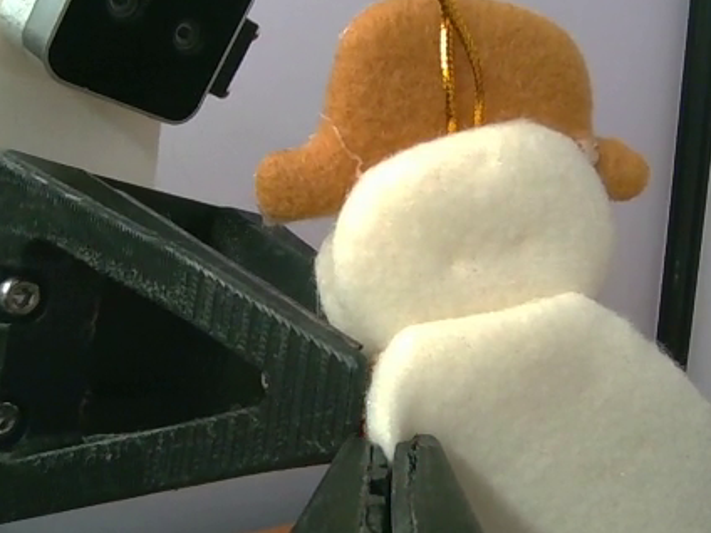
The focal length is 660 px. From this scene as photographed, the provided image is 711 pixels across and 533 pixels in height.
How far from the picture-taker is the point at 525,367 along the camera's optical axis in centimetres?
9.4

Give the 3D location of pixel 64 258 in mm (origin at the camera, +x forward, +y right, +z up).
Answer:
(114, -50, 1)

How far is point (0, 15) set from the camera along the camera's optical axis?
0.450 ft

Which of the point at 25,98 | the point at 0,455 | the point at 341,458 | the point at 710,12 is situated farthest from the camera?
the point at 710,12

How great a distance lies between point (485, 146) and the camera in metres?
0.096

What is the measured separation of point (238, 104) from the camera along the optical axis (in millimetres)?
597

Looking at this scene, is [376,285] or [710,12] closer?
[376,285]

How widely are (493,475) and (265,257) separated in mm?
85

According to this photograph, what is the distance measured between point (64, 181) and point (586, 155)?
8.5 cm

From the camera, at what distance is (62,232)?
4.17 inches

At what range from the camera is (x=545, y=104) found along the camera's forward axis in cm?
10.5

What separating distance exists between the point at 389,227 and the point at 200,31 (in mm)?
86

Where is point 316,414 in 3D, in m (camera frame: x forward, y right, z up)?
(0.093, -0.005, -0.021)

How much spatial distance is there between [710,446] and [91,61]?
136mm

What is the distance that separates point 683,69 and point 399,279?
77.4cm

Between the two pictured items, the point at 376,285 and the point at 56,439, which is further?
the point at 56,439

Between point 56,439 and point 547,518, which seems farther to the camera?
point 56,439

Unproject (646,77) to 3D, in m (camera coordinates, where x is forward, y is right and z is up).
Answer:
(0.722, 0.332, 0.215)

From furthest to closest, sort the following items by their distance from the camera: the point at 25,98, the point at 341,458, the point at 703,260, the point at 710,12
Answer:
the point at 703,260 > the point at 710,12 > the point at 25,98 > the point at 341,458

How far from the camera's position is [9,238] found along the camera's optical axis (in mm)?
108

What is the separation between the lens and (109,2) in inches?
5.23

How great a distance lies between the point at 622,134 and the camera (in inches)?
28.90
